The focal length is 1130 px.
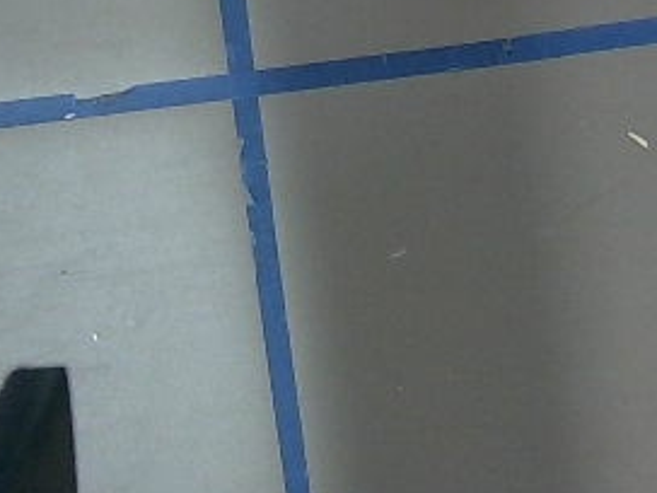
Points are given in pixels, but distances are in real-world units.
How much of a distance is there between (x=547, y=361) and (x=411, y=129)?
0.359ft

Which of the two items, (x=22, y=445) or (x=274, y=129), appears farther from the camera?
(x=274, y=129)

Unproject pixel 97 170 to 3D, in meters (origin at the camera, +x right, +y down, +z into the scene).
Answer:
(-0.088, -0.029, 0.431)

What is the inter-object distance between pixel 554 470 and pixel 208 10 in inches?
9.10

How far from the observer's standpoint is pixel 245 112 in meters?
0.425

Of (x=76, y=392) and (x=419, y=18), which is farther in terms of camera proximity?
(x=76, y=392)

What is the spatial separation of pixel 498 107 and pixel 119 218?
15.1 cm

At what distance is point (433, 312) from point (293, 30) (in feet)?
0.408

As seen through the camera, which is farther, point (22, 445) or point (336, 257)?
point (336, 257)

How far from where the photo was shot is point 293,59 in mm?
420

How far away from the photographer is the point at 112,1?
41.2 centimetres

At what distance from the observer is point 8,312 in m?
0.447

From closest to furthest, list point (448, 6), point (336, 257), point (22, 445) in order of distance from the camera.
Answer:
point (22, 445)
point (448, 6)
point (336, 257)

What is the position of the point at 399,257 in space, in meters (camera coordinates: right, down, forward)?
(0.028, 0.004, 0.444)

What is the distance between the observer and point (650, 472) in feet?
1.554

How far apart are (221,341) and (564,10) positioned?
18.4 centimetres

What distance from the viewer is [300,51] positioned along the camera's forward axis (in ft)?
1.374

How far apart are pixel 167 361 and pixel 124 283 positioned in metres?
0.036

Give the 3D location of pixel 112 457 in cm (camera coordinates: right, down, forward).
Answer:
(-8.7, 8.4, 46.7)

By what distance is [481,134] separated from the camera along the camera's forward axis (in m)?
0.430

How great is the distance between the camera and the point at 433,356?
0.457 m

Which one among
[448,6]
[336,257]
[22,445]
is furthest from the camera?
[336,257]

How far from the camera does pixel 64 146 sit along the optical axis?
42.8 centimetres
